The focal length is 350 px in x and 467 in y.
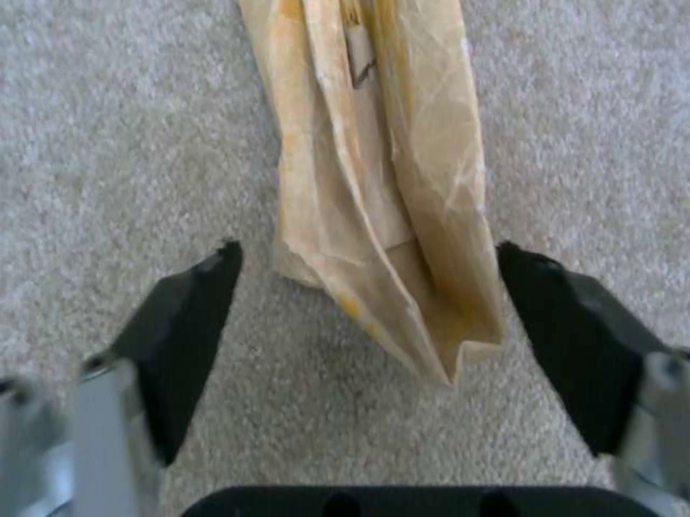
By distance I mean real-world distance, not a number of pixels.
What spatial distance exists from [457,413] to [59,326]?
0.164 metres

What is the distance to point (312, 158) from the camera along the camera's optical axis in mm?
132

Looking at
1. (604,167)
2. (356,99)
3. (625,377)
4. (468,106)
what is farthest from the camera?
(604,167)

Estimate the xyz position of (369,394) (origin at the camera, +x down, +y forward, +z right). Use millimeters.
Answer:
(43, 150, 10)

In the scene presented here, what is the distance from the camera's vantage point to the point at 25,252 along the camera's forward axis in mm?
137

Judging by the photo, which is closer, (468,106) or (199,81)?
(468,106)

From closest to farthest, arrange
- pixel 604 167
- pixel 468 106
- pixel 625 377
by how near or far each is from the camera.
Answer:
pixel 625 377 < pixel 468 106 < pixel 604 167

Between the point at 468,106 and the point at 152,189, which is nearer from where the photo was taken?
the point at 468,106

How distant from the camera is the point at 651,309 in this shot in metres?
0.178

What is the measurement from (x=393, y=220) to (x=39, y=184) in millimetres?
144

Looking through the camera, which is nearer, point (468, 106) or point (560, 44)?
point (468, 106)

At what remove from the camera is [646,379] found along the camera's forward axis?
7.2cm

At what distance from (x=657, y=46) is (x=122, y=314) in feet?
0.996

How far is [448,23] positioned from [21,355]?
0.180 m

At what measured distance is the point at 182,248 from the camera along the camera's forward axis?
14.7 cm

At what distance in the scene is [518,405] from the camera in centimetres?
15.8

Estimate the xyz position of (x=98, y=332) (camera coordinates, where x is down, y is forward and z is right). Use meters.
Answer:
(0.022, 0.137, -0.096)

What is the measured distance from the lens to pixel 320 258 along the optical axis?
12.7 centimetres

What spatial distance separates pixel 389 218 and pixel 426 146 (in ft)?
0.090

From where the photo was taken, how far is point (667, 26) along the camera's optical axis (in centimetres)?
21.3

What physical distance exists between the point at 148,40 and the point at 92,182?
54mm

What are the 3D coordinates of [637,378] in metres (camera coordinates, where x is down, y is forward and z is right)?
(0.019, 0.074, 0.062)

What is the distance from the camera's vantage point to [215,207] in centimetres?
15.2
